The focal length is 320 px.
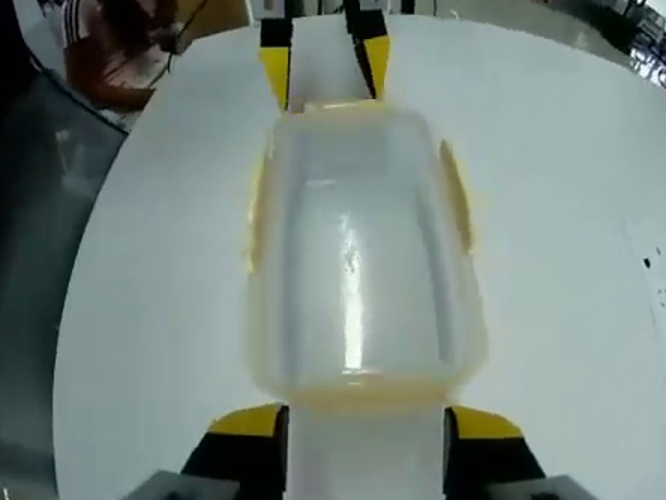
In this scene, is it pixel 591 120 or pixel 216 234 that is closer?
pixel 216 234

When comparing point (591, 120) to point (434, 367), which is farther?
point (591, 120)

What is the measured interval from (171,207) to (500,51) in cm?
50.0

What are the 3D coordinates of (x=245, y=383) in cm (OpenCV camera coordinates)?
(-6.0, 8.8, 19.2)

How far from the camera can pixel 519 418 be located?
16.1 cm

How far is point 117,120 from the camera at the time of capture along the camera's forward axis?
624 mm

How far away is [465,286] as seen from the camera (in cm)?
20.9

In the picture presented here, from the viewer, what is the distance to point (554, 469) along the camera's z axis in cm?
13.7

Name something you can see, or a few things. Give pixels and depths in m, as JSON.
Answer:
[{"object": "yellow latches", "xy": [455, 194], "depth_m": 0.246}]

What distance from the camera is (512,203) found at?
238mm

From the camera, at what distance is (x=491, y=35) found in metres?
0.401

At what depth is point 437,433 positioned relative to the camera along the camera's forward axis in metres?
0.166

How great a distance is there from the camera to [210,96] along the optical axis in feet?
1.143

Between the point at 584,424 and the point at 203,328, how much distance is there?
0.290m

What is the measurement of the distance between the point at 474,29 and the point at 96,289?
2.143 feet

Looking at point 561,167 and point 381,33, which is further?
point 561,167

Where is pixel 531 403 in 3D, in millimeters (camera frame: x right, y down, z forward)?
(132, 104, 164)

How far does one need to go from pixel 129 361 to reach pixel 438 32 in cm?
58.2
